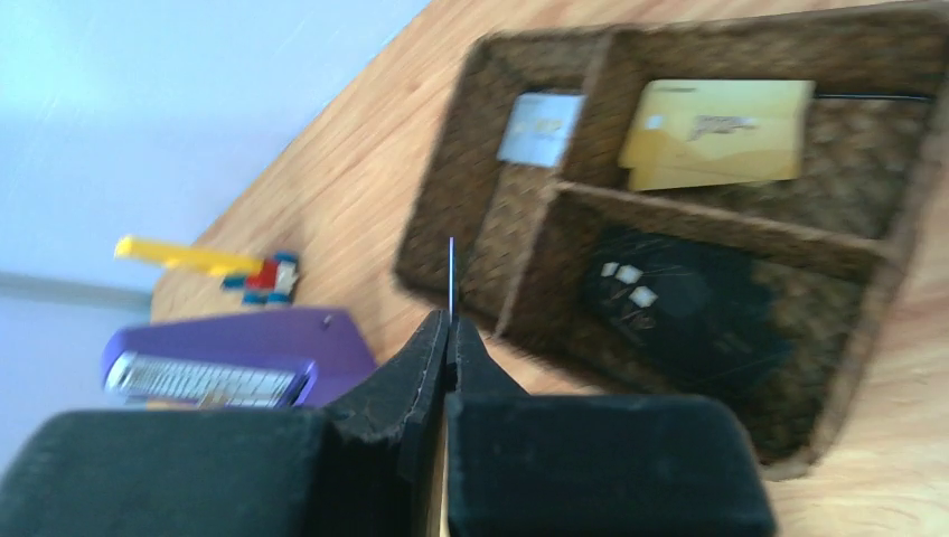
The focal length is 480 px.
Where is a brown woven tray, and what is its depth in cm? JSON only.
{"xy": [538, 229], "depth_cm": 27.0}
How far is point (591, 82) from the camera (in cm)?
26.8
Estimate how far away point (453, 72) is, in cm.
46.4
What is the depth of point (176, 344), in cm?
35.3
